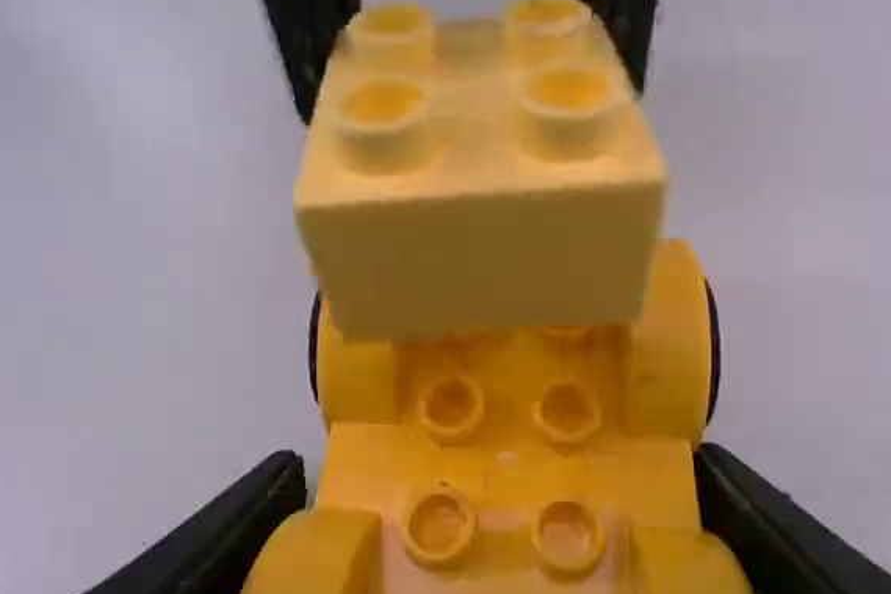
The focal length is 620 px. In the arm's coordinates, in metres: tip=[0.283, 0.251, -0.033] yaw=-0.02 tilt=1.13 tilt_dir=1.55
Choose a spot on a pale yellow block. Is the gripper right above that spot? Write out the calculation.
Pale yellow block: pixel (481, 184)
Spot straight below the gripper: (499, 483)
Offset right in the image ≈ -0.001 m
Offset up in the image ≈ 0.006 m
Image right, in the arm's axes = (cos(yaw), sin(yaw)) = (cos(-0.02), sin(-0.02)) = (1.000, -0.020)
Image up, in the arm's axes = (-sin(yaw), cos(yaw)) = (0.020, 1.000)
Move = offset right × image right + offset up × image up = -0.001 × (1.000, -0.020) + 0.006 × (0.020, 1.000) = (-0.001, 0.006) m
Target = tip + move = (0.283, 0.251) + (-0.001, 0.006) = (0.282, 0.257) m
Distance to move = √((-0.001)² + 0.006²) = 0.006 m
Lined up (within 0.02 m)? 0.006 < 0.02, so yes
